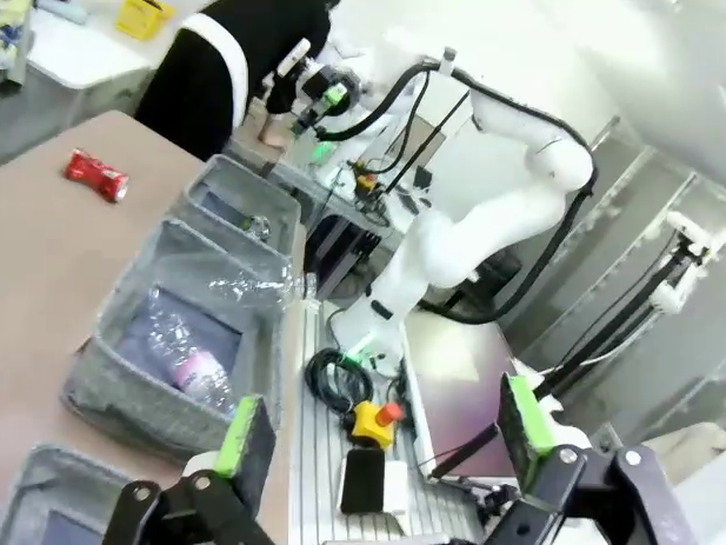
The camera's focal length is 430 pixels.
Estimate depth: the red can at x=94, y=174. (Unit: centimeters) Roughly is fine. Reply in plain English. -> The camera is separated from the red can at x=94, y=174 by 62 cm.
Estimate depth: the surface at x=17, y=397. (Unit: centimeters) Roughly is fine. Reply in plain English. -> The camera is separated from the surface at x=17, y=397 by 32 cm.
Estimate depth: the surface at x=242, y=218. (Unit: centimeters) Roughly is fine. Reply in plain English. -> The camera is separated from the surface at x=242, y=218 by 90 cm.
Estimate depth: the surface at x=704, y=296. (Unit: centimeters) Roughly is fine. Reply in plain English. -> The camera is separated from the surface at x=704, y=296 by 188 cm.
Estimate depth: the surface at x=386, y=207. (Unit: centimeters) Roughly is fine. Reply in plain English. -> The camera is separated from the surface at x=386, y=207 by 209 cm.
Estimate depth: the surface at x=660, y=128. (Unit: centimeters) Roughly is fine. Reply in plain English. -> The camera is separated from the surface at x=660, y=128 by 232 cm.
